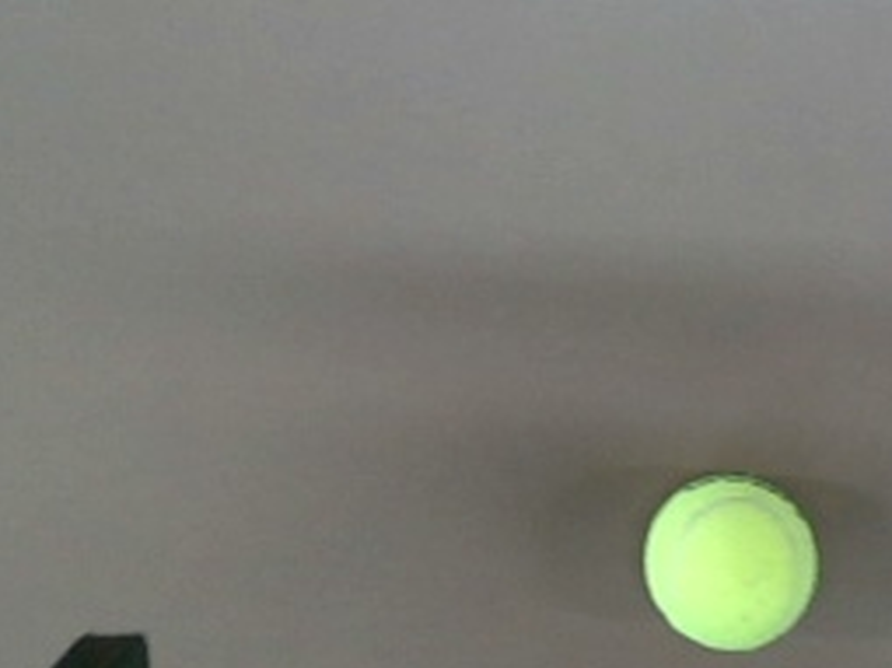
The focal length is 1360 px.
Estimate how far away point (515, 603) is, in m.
0.57
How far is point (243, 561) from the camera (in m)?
0.58
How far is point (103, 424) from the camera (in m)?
0.57
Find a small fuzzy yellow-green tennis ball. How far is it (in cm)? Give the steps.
Position in the image: (725, 547)
Edges: (645, 563), (816, 563)
Size in the image = 816 - 645 = 171 px
True size ~ 6.5 cm
Distance = focal length * true size / size in the image = 1360 * 6.5 / 171 = 51.7 cm
